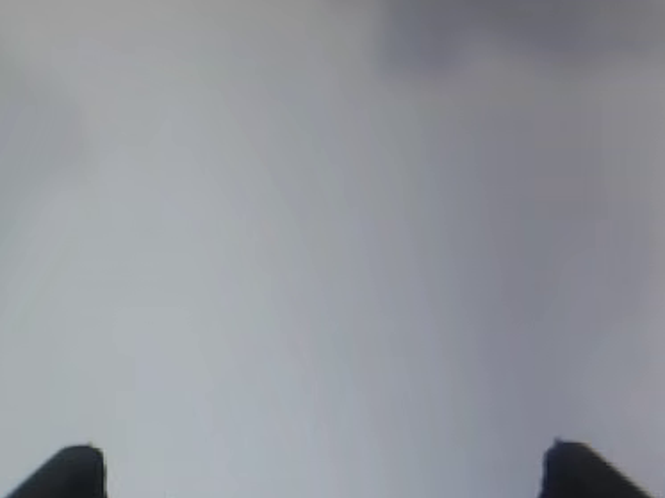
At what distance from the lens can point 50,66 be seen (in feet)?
0.964

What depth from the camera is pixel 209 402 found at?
0.305 meters

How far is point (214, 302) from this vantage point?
30.2 centimetres

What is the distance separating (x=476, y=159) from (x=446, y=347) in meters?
0.065

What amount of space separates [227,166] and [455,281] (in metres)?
0.088

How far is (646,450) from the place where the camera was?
1.025ft

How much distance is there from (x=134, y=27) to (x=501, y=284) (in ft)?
0.498

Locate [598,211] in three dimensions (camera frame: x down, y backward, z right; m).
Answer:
(-0.013, -0.305, 0.091)

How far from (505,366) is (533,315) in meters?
0.021

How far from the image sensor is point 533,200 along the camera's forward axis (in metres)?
0.304

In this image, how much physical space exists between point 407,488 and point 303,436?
4.1 cm

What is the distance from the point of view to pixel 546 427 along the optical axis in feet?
1.018

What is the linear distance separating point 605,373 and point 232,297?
133mm

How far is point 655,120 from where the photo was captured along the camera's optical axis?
30.3 cm

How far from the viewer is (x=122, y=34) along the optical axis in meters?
0.294

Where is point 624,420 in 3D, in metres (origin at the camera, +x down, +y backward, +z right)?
(0.060, -0.311, 0.103)

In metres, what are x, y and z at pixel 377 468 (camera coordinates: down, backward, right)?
(0.078, -0.309, 0.016)

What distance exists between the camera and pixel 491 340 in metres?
0.307
